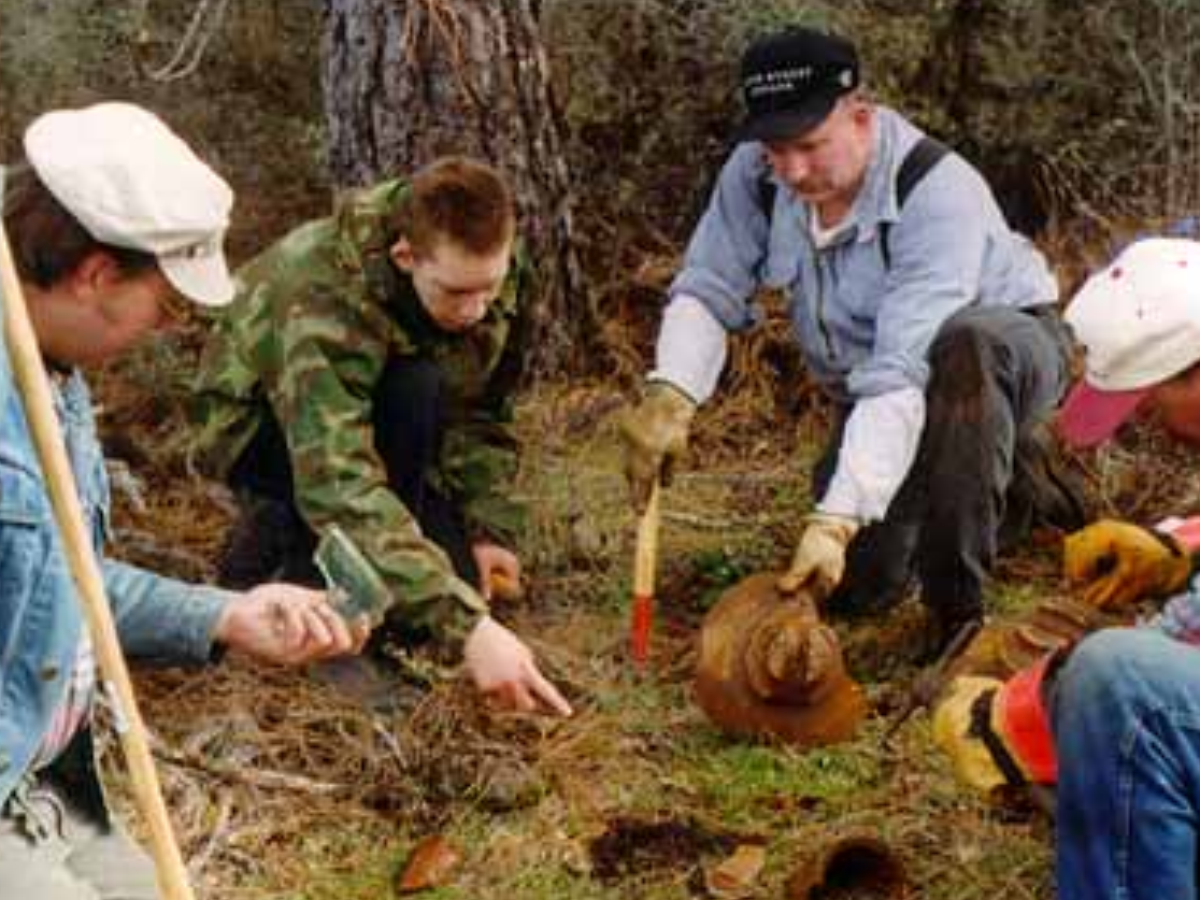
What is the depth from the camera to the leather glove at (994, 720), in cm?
315.2
